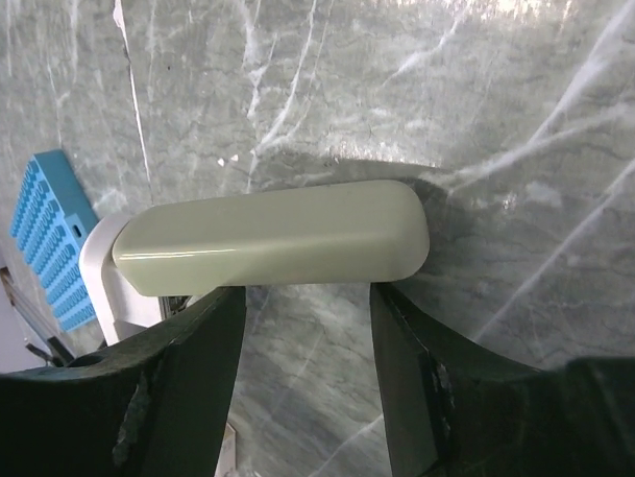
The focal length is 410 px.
> Pixel (133,328) vs pixel (296,391), which is nearer the lens?
Pixel (133,328).
> Pixel (471,249) is how far from pixel (564,388) (cm)?
Roughly 9.0 centimeters.
> How far is it from pixel (480,72) over to pixel (296,391) (cm)?
Roughly 17.4 centimeters.
